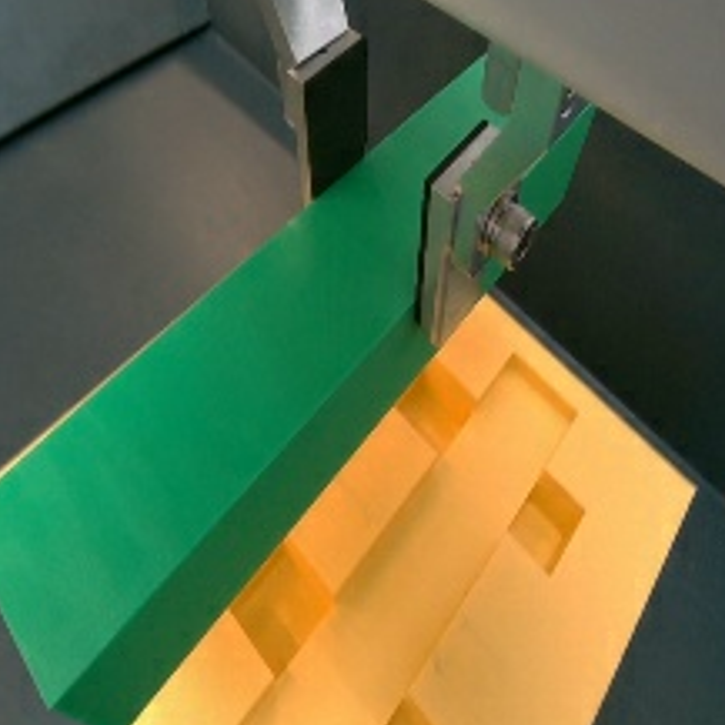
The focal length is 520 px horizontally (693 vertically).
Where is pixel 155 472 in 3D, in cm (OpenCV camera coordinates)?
(-4.2, 1.7, 10.5)

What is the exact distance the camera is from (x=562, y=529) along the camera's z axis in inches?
10.17

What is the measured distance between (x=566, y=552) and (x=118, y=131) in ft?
1.27

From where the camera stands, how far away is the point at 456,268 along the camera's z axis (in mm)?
118

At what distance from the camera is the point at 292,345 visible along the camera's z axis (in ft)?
0.40

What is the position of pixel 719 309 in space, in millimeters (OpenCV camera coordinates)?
(185, -21, 269)

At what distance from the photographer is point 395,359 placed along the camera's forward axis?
0.445ft

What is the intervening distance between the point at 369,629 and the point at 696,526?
210 millimetres

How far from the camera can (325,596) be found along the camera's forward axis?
0.24 meters

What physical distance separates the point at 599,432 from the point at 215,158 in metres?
0.31

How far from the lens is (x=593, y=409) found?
26.8 centimetres

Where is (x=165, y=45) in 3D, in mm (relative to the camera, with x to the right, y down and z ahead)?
(-172, -208, 451)

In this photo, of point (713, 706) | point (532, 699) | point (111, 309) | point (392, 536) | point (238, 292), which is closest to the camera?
point (238, 292)

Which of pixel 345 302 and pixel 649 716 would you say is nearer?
pixel 345 302

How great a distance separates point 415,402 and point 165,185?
0.759ft

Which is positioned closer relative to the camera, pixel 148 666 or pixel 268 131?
pixel 148 666

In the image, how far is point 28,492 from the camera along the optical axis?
0.331ft

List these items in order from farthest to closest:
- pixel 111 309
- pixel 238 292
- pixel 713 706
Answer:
1. pixel 111 309
2. pixel 713 706
3. pixel 238 292

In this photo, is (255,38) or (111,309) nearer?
(111,309)

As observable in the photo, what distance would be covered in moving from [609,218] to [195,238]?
0.27 metres

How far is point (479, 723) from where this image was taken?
0.20 metres

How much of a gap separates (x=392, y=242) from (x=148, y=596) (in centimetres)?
8.5

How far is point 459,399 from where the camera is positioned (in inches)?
10.81
